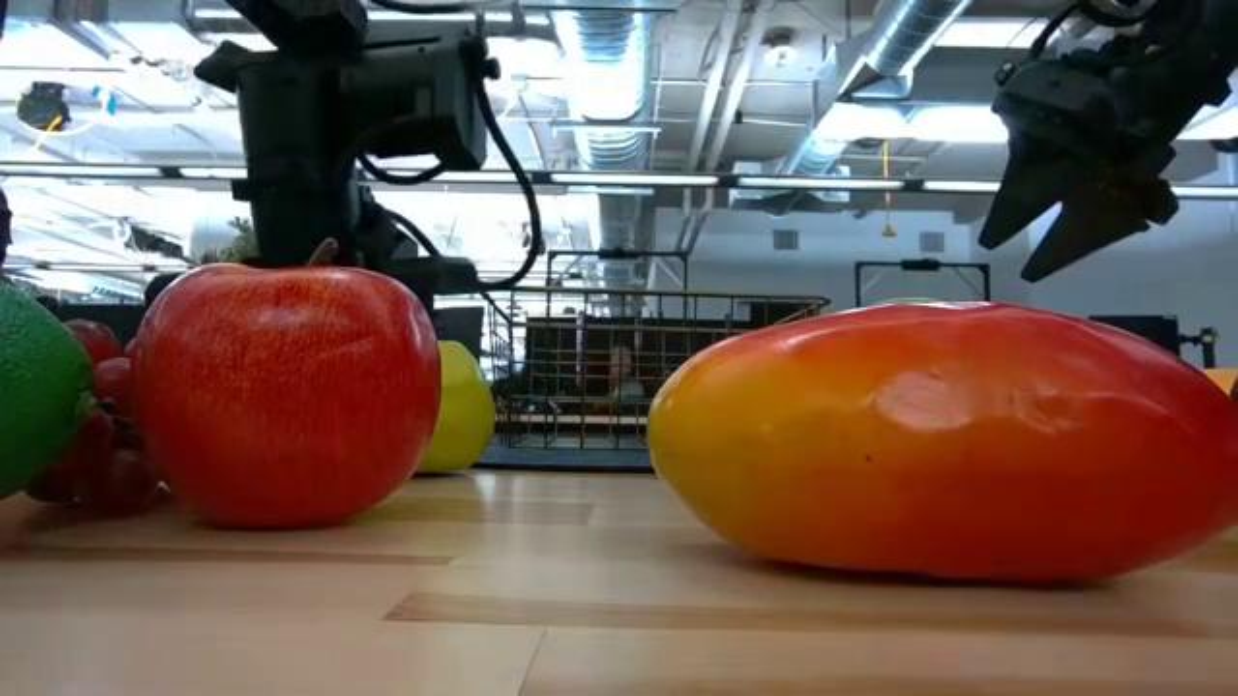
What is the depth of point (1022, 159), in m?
0.39
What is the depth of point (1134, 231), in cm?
43.1
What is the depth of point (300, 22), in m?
0.34
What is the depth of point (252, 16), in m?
0.34
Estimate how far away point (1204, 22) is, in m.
0.36
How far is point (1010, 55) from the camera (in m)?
0.42
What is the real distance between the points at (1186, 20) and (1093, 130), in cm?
10.1
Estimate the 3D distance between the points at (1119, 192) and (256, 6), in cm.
54.9
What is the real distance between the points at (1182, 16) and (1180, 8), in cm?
0.6
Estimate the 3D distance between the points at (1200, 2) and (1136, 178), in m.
0.11
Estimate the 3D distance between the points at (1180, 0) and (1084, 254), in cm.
15.5
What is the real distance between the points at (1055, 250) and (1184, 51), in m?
0.13
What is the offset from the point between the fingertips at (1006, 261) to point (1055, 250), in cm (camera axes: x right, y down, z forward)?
4.4, -1.0, 1.5
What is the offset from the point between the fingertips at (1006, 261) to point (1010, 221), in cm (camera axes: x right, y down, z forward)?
-2.3, -2.0, -4.2
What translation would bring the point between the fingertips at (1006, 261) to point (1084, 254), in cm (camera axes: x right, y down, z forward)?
5.7, -0.6, 0.6
